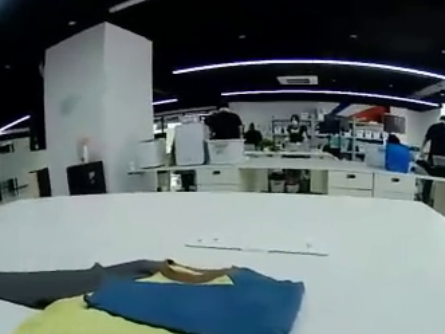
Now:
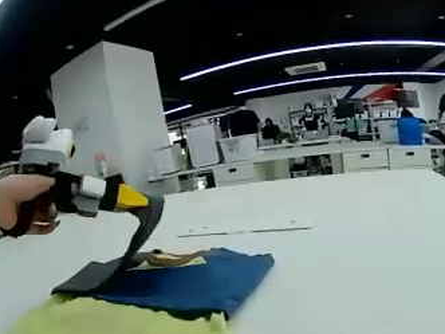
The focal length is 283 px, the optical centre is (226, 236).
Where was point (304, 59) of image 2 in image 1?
[299, 71]
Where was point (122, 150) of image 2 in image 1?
[106, 137]
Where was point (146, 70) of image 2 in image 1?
[143, 58]
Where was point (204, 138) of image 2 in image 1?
[191, 137]
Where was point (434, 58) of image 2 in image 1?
[428, 88]
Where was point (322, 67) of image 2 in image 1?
[314, 81]
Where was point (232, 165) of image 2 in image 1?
[216, 168]
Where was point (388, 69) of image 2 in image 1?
[379, 91]
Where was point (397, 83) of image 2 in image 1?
[385, 107]
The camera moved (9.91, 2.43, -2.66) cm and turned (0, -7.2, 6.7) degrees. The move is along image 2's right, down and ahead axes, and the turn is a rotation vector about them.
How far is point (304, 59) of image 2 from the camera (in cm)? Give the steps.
Match in image 1: (299, 71)
Lens distortion: too large to triangulate
Depth by eye ~ 477.4 cm
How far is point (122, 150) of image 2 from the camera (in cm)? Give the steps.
Match in image 1: (106, 137)
Lens distortion: too large to triangulate
Depth by eye ~ 268.2 cm
